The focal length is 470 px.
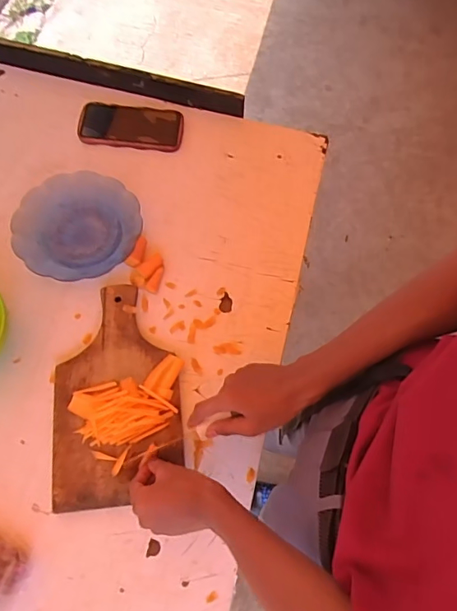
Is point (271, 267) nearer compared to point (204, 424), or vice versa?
point (204, 424)

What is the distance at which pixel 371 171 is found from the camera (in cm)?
166.0

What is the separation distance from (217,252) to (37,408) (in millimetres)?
334

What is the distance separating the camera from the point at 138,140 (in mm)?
793

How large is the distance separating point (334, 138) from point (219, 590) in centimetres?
157.6

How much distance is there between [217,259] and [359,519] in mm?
455

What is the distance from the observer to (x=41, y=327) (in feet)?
2.228

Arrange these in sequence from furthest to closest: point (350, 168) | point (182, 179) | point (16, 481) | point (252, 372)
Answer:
point (350, 168), point (182, 179), point (16, 481), point (252, 372)

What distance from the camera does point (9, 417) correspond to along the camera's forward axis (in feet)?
2.051

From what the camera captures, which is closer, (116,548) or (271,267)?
(116,548)

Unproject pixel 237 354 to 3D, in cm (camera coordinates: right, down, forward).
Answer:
(1.3, 7.0, 66.3)

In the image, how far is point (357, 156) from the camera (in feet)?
5.590

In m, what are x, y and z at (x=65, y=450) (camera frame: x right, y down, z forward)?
(-0.206, 0.183, 0.598)

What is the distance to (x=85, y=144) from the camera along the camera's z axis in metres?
0.788

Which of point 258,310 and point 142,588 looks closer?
point 142,588

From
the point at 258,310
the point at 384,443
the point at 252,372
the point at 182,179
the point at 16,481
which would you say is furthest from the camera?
the point at 182,179

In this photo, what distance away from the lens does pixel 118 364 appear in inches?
25.23

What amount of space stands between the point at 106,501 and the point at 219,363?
226 millimetres

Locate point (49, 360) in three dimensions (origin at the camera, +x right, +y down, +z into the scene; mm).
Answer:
(-248, 76, 661)

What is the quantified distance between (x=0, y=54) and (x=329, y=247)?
1047 mm

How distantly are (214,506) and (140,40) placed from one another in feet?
6.287

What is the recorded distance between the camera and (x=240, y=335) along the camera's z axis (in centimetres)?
67.5

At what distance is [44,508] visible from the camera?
58.0 centimetres
